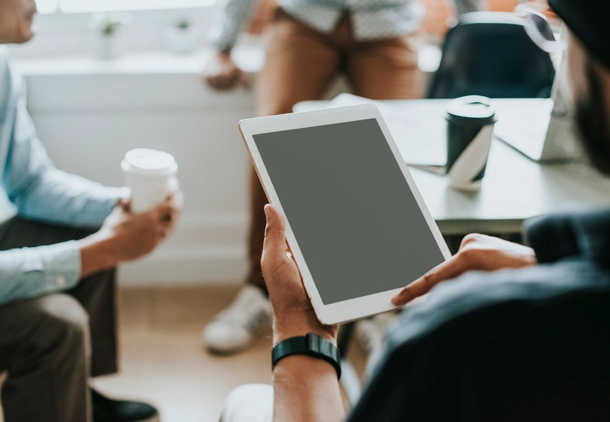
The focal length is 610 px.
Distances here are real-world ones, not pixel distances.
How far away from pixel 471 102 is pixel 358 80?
2.53 feet

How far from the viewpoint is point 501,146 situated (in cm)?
117

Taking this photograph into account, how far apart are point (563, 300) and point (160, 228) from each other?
997 mm

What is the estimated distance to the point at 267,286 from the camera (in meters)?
0.81

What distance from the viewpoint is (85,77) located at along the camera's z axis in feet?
6.08

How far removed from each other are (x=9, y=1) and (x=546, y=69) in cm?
130

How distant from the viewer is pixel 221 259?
6.84 feet

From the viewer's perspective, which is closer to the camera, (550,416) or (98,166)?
(550,416)

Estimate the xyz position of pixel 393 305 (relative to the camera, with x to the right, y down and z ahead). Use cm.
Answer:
(11, 12, 78)

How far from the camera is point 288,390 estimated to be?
2.37ft

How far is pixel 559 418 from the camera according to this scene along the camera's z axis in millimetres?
432

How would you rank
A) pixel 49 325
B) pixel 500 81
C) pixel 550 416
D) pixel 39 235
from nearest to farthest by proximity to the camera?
pixel 550 416
pixel 49 325
pixel 39 235
pixel 500 81

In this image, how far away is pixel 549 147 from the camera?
1091 millimetres

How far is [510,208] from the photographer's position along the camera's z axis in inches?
37.9

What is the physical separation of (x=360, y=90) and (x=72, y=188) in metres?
0.84

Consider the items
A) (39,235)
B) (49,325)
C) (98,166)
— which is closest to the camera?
(49,325)

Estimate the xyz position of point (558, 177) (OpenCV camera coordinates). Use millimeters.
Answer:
(441, -58, 1063)

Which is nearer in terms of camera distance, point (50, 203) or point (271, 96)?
point (50, 203)

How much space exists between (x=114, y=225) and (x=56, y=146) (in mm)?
824

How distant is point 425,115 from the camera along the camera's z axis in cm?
126

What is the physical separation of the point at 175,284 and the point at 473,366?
178 cm

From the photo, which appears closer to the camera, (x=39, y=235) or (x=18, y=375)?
(x=18, y=375)

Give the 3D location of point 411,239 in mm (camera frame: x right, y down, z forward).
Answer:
(144, 38, 828)
